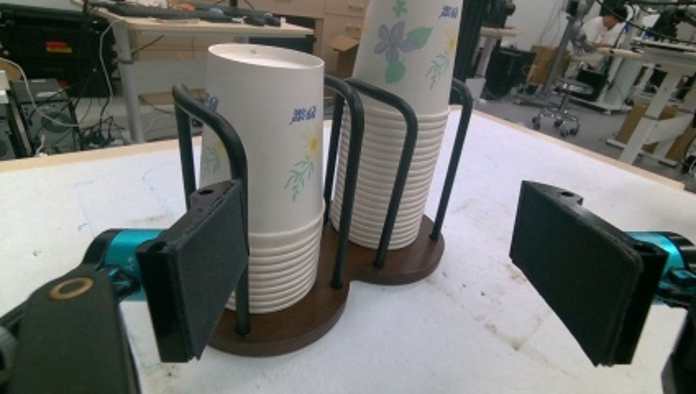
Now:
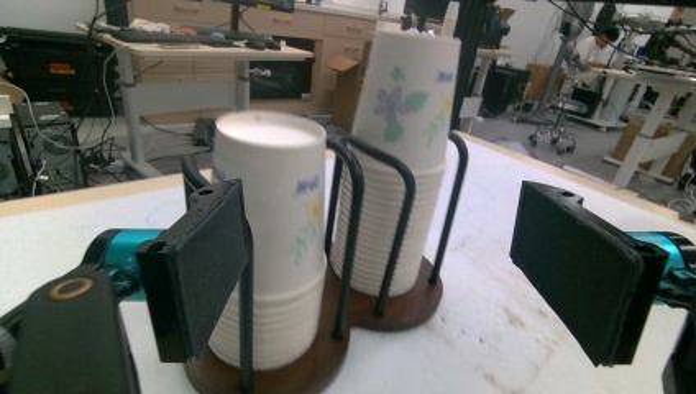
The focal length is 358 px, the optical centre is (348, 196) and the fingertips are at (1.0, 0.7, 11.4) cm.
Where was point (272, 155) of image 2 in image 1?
[267, 76]
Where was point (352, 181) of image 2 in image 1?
[351, 120]
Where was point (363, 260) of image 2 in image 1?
[362, 211]
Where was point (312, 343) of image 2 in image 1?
[310, 290]
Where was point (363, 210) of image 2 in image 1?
[363, 155]
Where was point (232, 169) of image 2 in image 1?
[224, 93]
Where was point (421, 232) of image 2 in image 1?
[422, 182]
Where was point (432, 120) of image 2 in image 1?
[436, 59]
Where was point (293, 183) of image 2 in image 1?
[289, 109]
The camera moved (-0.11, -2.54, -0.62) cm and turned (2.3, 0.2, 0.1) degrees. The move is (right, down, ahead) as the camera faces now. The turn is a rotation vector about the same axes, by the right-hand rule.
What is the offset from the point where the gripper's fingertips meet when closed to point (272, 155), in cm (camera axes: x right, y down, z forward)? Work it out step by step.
Same point in image 1: (267, 76)
Lens distortion: small
With the camera's turn undone = (267, 76) rotated by (-2.3, -0.2, -0.1) degrees = (267, 92)
Disparity in y = 92 - 155 = -63 px
Pixels from centre = 92 - 196 = -104 px
Depth = (focal length * move down - pixels from centre * move ahead) / disparity = (358 * (-2.54) - (-104) * (-0.62)) / (-63) = (-909.32 - 64.48) / (-63) = -973.8 / (-63) = 15.5 cm
Right of the camera = (x - centre x) * depth / focal length = (272 - 348) * 15.5 / 358 = -3.3 cm
Down from the camera = (y - centre y) * depth / focal length = (155 - 196) * 15.5 / 358 = -1.8 cm
Offset = (right, down, depth) - fingertips = (-3.3, -1.8, 15.5) - (1.0, 0.7, 11.4) = (-4.3, -2.5, 4.1) cm
Is that point where the fingertips would close? no
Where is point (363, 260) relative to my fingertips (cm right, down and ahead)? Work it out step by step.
Same point in image 1: (362, 211)
Lens distortion: small
With the camera's turn undone = (362, 211) rotated by (-2.3, -0.2, -0.1) degrees = (361, 225)
Disparity in y = 225 - 260 = -35 px
Pixels from centre = 225 - 196 = 29 px
Depth = (focal length * move down - pixels from centre * move ahead) / disparity = (358 * (-2.54) - 29 * (-0.62)) / (-35) = (-909.32 - (-17.98)) / (-35) = -891.34 / (-35) = 25.5 cm
Right of the camera = (x - centre x) * depth / focal length = (363 - 348) * 25.5 / 358 = 1.1 cm
Down from the camera = (y - centre y) * depth / focal length = (260 - 196) * 25.5 / 358 = 4.6 cm
Offset = (right, down, depth) - fingertips = (1.1, 4.6, 25.5) - (1.0, 0.7, 11.4) = (0.1, 3.9, 14.1) cm
Is that point where the fingertips would close? no
